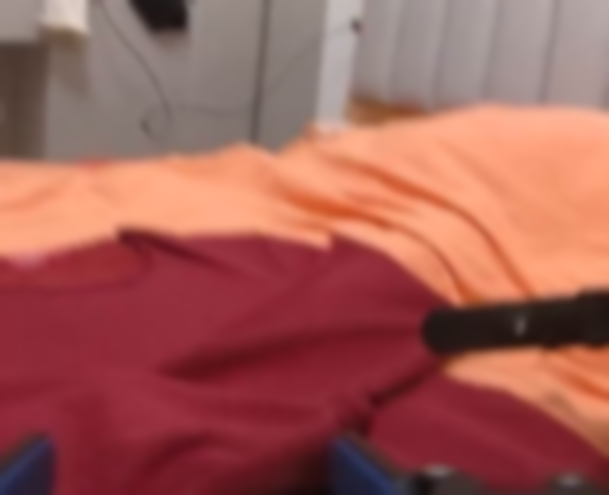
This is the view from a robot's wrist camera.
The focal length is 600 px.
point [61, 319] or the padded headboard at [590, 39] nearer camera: point [61, 319]
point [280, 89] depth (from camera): 6.8 feet
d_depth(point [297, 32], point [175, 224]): 4.9 feet
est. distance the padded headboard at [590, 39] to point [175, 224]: 3.4 feet
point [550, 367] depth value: 1.2 feet
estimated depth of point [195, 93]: 6.2 feet
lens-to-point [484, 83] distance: 4.5 feet
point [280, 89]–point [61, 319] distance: 6.1 feet
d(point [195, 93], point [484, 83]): 3.1 feet
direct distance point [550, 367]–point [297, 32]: 6.2 feet
